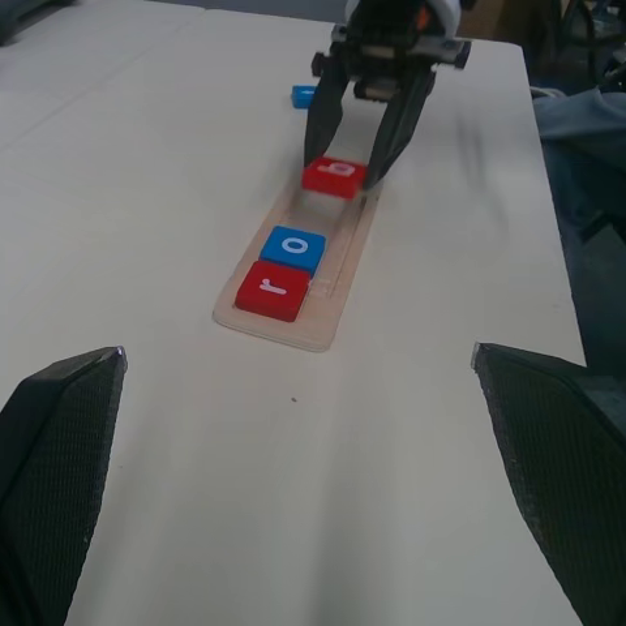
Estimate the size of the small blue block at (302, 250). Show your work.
Real size ≈ 3.1 cm
Edge pixels: (268, 239), (321, 257)
Size in the image = sqrt((321 - 268)^2 + (257 - 239)^2) = 56 px
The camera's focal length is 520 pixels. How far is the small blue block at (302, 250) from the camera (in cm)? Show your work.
Distance from the camera = focal length * real size / size in the image = 520 * 3.1 / 56 = 28.8 cm
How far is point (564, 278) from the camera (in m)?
0.29
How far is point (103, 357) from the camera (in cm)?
9.2
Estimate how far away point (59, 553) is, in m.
0.07
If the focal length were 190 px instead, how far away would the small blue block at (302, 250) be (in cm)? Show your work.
Distance from the camera = focal length * real size / size in the image = 190 * 3.1 / 56 = 10.5 cm
